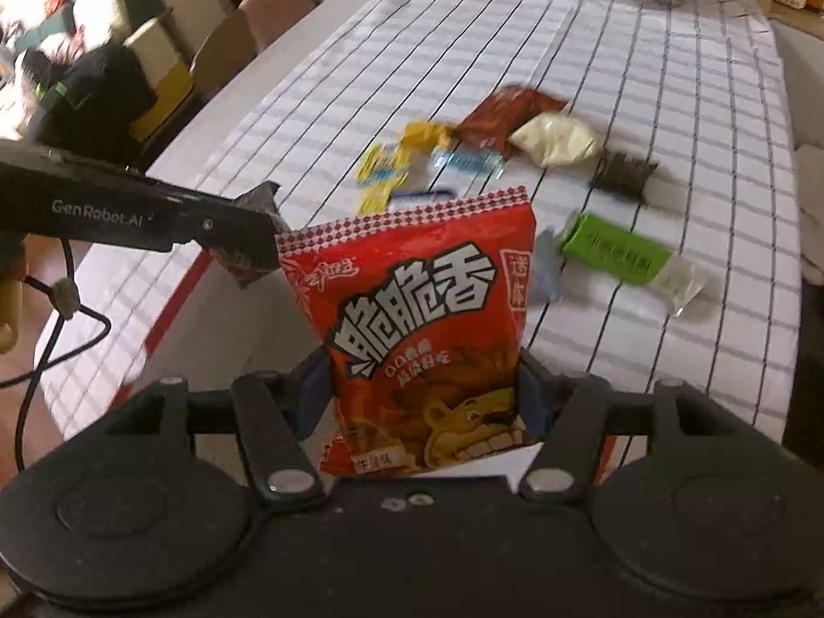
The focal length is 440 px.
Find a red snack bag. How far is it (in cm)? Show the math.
Pixel: (413, 299)
Opposite edges: (401, 210), (449, 463)
Apparent size = √((449 − 401)² + (463 − 210)²) = 258 px
Physical size ≈ 8.2 cm
Depth = focal length × physical size / apparent size = 440 × 8.2 / 258 = 14.0 cm
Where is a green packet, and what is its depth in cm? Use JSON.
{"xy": [603, 246], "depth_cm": 32.2}
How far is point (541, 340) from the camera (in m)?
0.31
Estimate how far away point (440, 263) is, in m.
0.13
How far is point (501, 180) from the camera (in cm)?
40.4
